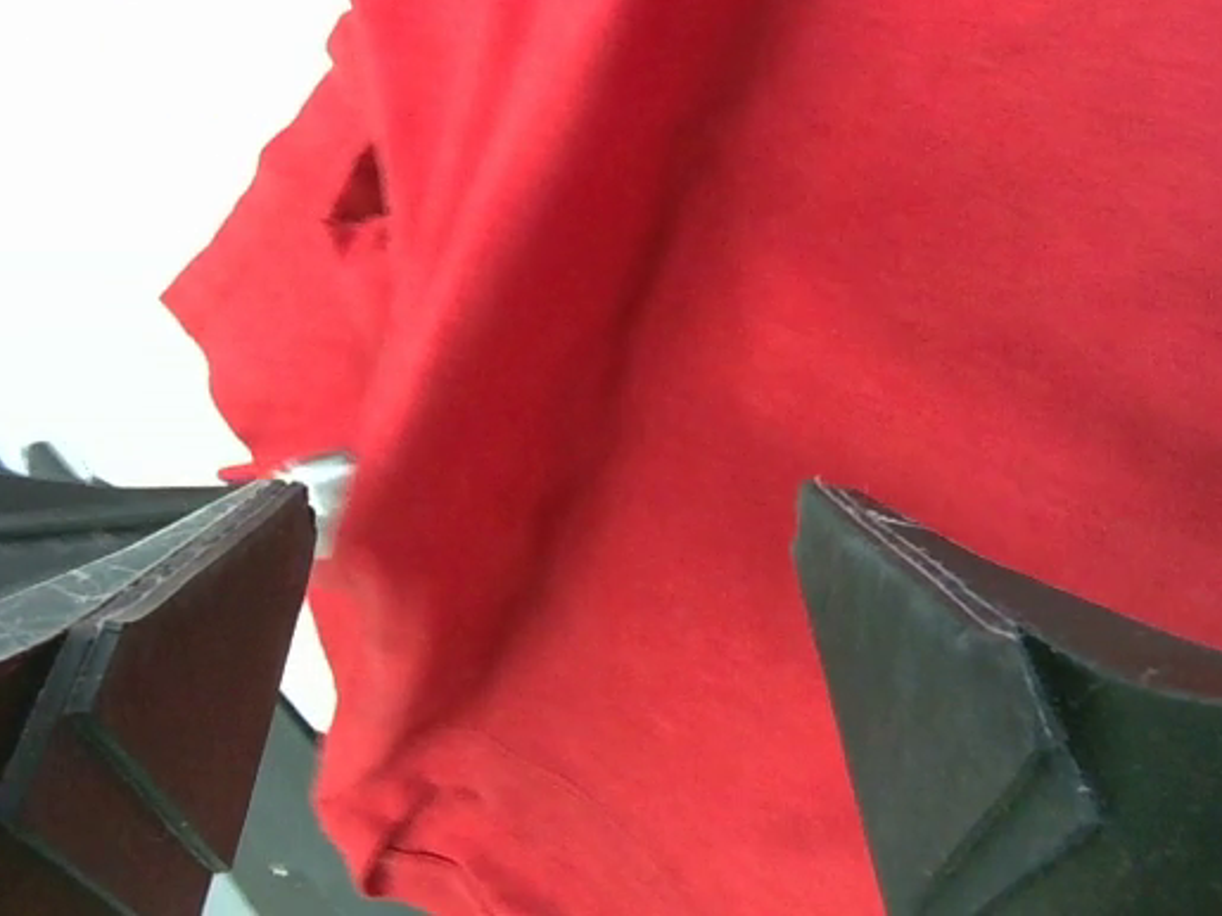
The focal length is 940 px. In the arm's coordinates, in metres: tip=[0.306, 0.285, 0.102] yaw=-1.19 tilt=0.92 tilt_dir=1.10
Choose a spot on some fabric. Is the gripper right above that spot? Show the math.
Fabric: at (774, 134)
Spot straight below the gripper: (806, 356)
Gap right in the picture: about -0.012 m
Gap up in the picture: about 0.051 m
Picture right, in the arm's axes = (cos(yaw), sin(yaw)) = (cos(-1.19), sin(-1.19)) = (0.372, -0.928)
Picture up, in the arm's axes = (-sin(yaw), cos(yaw)) = (0.928, 0.372)
Move = gap right * picture right + gap up * picture up = -0.012 * (0.372, -0.928) + 0.051 * (0.928, 0.372) = (0.043, 0.030) m
Goal = tip + move = (0.306, 0.285) + (0.043, 0.030) = (0.349, 0.315) m
Length of the move = sqrt(0.043^2 + 0.030^2) = 0.052 m
Lined up (within 0.02 m)? 0.052 >= 0.02, so no
